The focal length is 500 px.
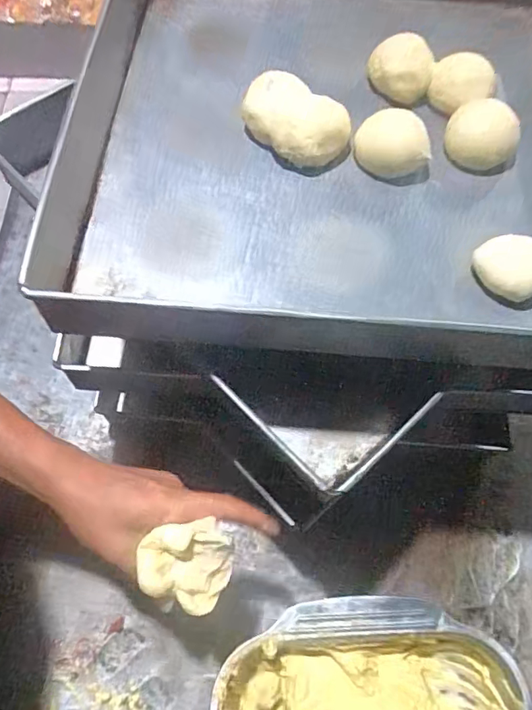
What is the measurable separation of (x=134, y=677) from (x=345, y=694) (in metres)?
0.203

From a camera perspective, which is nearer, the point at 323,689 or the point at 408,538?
the point at 323,689

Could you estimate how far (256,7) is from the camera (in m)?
0.574

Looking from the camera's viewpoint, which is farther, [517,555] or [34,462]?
[517,555]

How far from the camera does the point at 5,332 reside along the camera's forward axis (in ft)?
2.072

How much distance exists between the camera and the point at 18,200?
27.30 inches

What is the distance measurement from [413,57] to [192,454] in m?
0.440

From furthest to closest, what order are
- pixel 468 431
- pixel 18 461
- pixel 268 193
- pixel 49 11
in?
pixel 49 11 → pixel 468 431 → pixel 268 193 → pixel 18 461

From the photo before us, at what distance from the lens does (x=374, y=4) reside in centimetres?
54.5

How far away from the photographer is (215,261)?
39.9 cm

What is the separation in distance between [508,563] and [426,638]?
0.140 m

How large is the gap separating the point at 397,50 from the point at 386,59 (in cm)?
1.5

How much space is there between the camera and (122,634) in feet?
1.606

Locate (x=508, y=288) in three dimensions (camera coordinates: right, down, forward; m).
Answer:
(0.184, -0.051, 0.382)

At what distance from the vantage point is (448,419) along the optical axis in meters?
0.495

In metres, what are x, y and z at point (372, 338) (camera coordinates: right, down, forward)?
(0.072, -0.011, 0.340)

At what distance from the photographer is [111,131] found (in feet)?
1.491

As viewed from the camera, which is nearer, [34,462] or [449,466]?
[34,462]

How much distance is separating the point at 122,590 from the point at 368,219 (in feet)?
1.434

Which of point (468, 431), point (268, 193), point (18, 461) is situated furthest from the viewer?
point (468, 431)

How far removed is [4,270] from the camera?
69.0 cm

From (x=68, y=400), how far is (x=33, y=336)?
102mm

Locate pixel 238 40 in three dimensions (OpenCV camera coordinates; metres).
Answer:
(-0.035, -0.391, 0.636)
